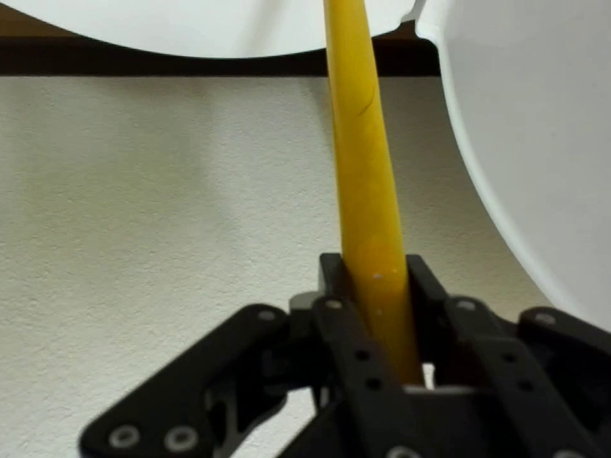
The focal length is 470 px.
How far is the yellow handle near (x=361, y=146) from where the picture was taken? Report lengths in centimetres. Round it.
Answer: 17
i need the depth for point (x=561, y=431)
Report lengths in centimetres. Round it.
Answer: 8
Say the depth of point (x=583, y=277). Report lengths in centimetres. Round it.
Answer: 33
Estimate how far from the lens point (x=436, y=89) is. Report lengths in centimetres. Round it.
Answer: 91
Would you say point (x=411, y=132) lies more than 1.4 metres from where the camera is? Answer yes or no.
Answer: no
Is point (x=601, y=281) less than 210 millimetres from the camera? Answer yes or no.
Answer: no
